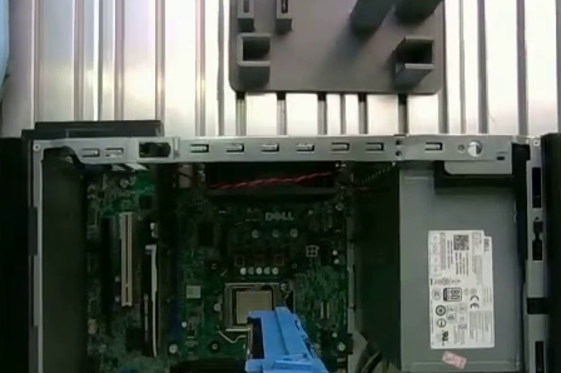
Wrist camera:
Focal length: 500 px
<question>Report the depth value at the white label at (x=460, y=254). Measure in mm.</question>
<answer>That's 326 millimeters.</answer>
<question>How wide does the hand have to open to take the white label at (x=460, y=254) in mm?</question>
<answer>About 42 millimeters, judging by the image.</answer>
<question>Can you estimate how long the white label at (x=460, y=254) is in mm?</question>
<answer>77 millimeters end to end.</answer>
